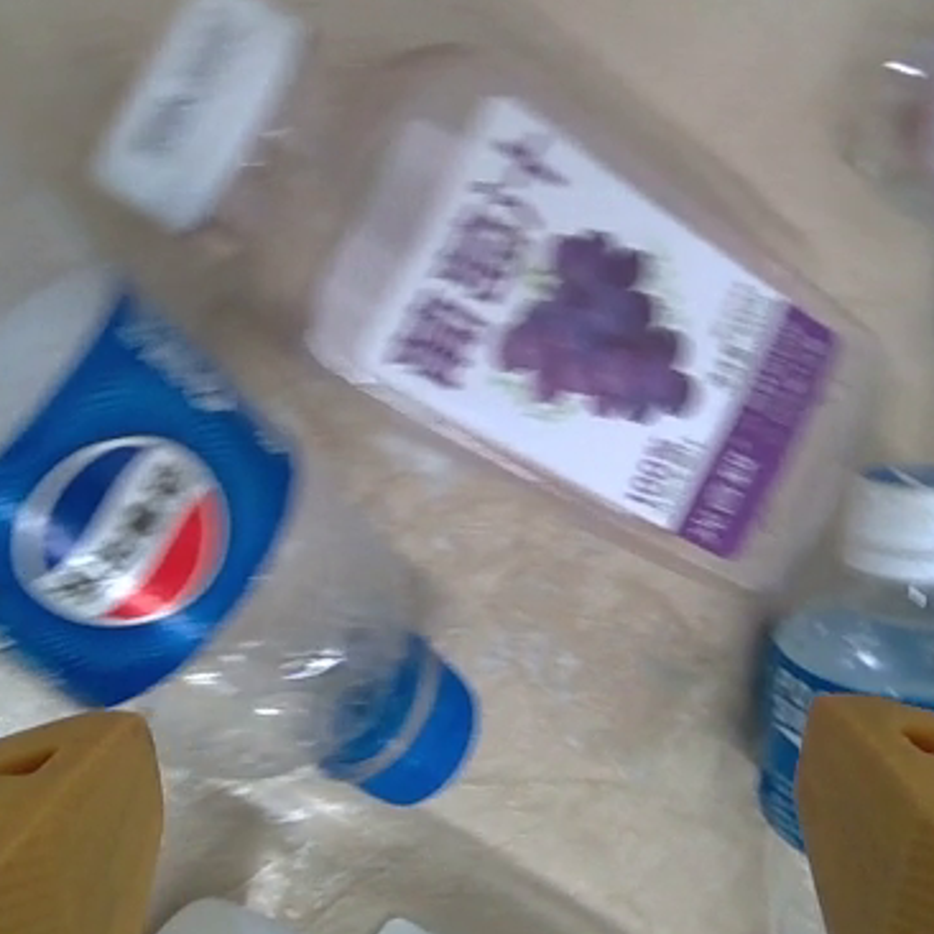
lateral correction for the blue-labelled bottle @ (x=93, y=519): left
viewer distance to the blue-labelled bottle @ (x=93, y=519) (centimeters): 13
